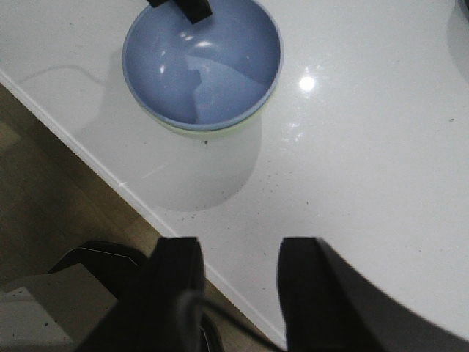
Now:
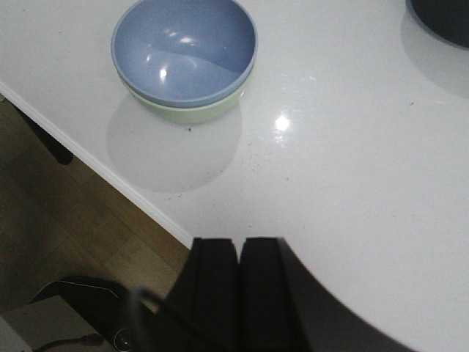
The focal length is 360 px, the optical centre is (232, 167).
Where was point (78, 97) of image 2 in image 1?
[90, 103]
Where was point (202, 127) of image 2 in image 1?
[219, 140]
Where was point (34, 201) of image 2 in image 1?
[55, 166]
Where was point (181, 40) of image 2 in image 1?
[197, 45]
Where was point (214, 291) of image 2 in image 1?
on the gripper
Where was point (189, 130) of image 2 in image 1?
[205, 142]
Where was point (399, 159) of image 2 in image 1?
[430, 184]
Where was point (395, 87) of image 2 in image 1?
[433, 98]
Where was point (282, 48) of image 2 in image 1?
[310, 47]
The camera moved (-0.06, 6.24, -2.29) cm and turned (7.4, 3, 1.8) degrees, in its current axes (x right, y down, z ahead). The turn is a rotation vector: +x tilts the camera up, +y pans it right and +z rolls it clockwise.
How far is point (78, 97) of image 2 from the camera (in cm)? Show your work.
Same point in image 1: (90, 103)
Lens distortion: small
Corrected for the turn = (90, 103) rotated by (-7.4, -3, -1.8) degrees = (69, 154)
Shift in y = 154 - 97 = 57 px
Pixels from centre = 154 - 167 = -13 px
Depth = (focal length * move down - pixels from centre * move ahead) / shift = (360 * 6.24 - (-13) * (-2.29)) / 57 = (2246.4 - 29.77) / 57 = 2216.63 / 57 = 38.9 cm
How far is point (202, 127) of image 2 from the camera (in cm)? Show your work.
Same point in image 1: (219, 140)
Lens distortion: small
Corrected for the turn = (219, 140) rotated by (-7.4, -3, -1.8) degrees = (200, 187)
Shift in y = 187 - 127 = 60 px
Pixels from centre = 187 - 167 = 20 px
Depth = (focal length * move down - pixels from centre * move ahead) / shift = (360 * 6.24 - 20 * (-2.29)) / 60 = (2246.4 - (-45.8)) / 60 = 2292.2 / 60 = 38.2 cm
